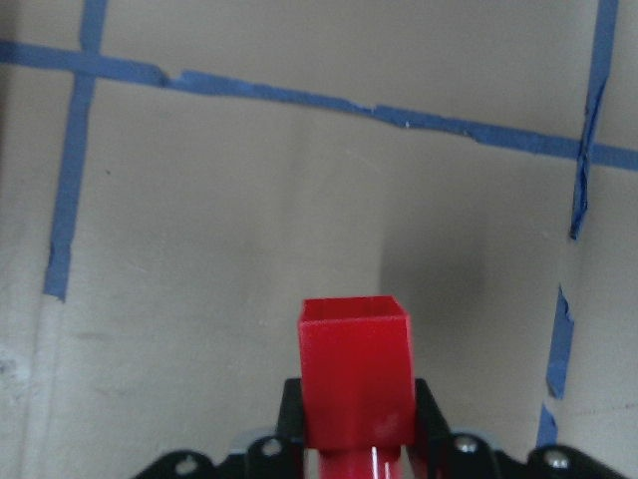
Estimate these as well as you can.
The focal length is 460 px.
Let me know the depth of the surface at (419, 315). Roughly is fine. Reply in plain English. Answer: That's 22 centimeters.
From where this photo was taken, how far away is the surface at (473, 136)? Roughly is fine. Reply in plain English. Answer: Its depth is about 22 centimeters.
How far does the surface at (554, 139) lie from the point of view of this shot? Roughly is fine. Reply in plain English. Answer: 22 centimeters or so.
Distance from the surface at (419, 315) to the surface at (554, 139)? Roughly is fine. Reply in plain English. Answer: Straight line: 11 centimeters.
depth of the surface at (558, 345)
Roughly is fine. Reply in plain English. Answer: Depth: 22 centimeters.
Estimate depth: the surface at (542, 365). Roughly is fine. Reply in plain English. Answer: The depth is 22 centimeters.
